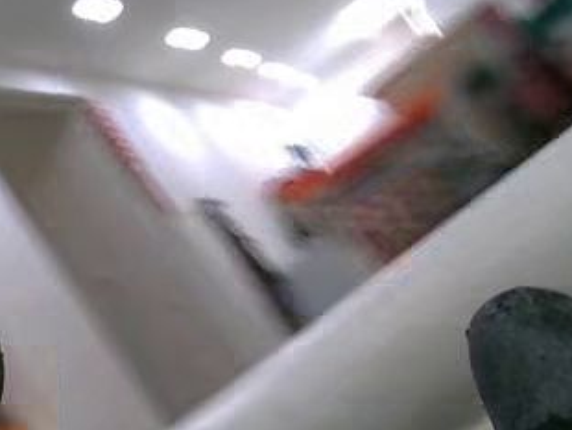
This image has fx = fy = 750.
Need the closer of the surface at <486, 288> and the surface at <545, 346> to the camera.
surface at <545, 346>
In this picture, how far from the camera is the surface at <558, 351> (inches)? Digits only.
3.2
Compute the norm of the vector from the surface at <561, 408> to the surface at <504, 301>. Report lengths in inches. Digits only.
0.8
